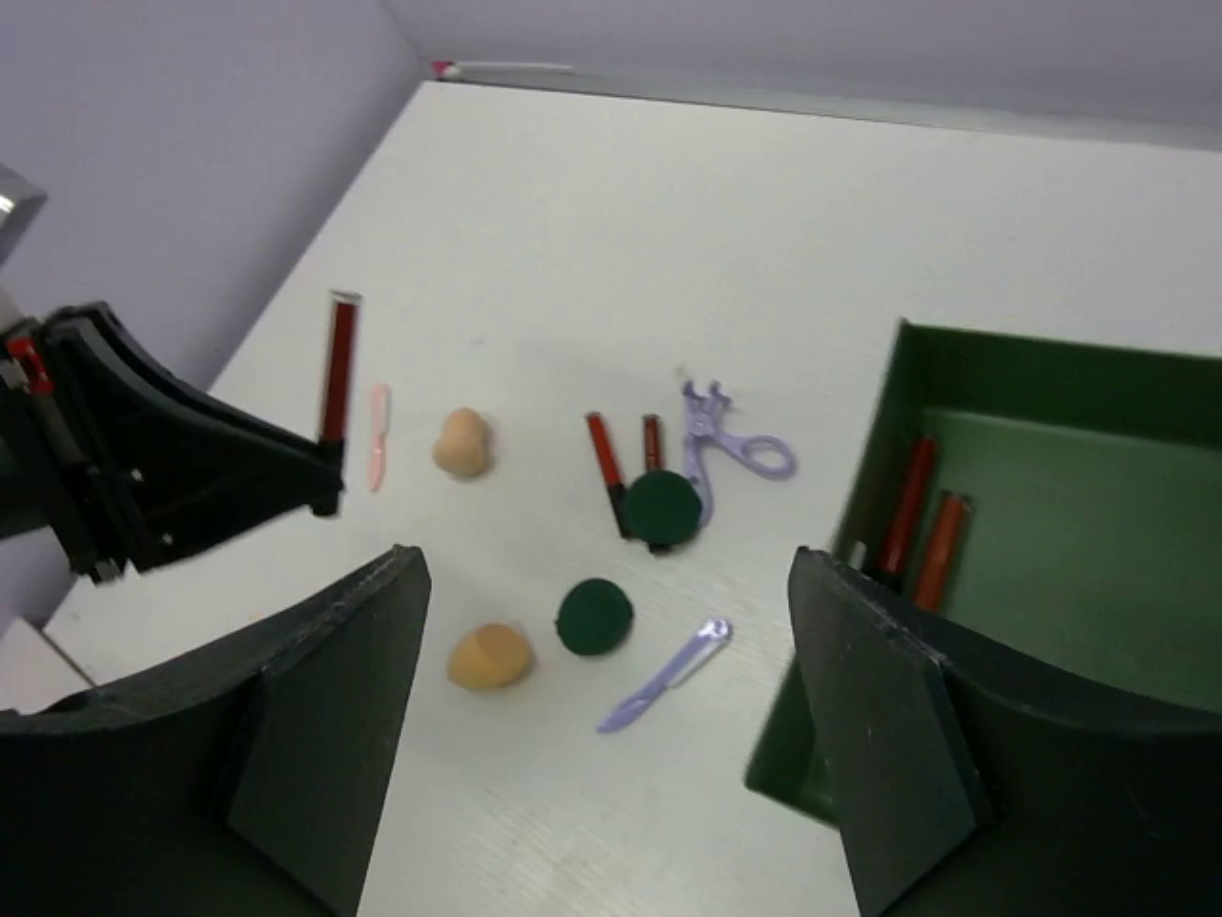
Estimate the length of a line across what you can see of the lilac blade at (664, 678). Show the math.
Actual size ≈ 10.0 cm
Endpoints: (608, 732), (727, 621)
Size in pixels = √((727 − 608)² + (732 − 621)²) = 163 px
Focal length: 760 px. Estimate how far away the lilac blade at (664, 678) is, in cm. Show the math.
Depth = focal length × actual size ÷ size in pixels = 760 × 10.0 ÷ 163 = 46.6 cm
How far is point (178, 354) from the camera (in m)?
0.777
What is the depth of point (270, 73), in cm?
76.1
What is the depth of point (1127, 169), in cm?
49.5
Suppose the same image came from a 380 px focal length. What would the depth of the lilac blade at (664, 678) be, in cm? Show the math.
Depth = focal length × actual size ÷ size in pixels = 380 × 10.0 ÷ 163 = 23.3 cm
